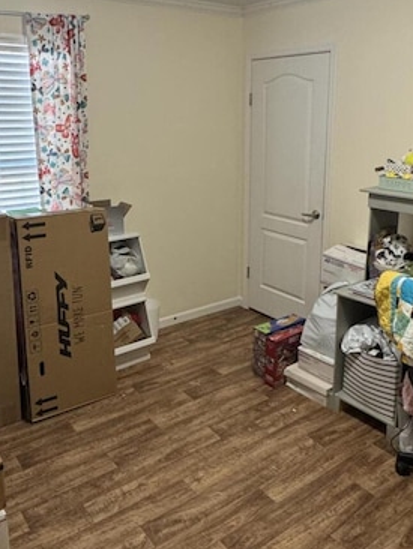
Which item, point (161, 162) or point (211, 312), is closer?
point (161, 162)

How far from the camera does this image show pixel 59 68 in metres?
2.98

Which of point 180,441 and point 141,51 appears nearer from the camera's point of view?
point 180,441

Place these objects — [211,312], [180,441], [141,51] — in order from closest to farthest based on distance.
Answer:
[180,441] → [141,51] → [211,312]

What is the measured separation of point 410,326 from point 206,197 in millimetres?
2327

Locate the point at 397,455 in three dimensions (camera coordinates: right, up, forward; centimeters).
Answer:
(91, -84, 253)

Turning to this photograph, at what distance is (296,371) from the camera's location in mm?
3172

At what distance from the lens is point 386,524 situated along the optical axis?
2.22m

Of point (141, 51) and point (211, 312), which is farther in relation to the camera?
point (211, 312)

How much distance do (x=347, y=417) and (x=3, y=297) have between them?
2020 mm

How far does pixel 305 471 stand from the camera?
8.24 feet

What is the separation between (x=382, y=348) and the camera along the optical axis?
106 inches

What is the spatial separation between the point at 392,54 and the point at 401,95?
0.26 meters

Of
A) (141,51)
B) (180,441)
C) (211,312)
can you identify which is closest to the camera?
(180,441)

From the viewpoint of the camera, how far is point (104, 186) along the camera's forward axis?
135 inches

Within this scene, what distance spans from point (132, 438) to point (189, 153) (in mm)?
2099

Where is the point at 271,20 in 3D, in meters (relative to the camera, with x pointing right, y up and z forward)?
(0.49, 1.95, 3.55)

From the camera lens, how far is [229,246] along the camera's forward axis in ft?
14.0

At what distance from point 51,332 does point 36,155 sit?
1.12 m

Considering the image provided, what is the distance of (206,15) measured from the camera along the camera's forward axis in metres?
3.55

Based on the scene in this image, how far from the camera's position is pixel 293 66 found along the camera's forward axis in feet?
11.4

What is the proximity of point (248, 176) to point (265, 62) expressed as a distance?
0.92 m

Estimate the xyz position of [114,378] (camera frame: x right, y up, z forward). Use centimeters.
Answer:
(-57, -61, 315)
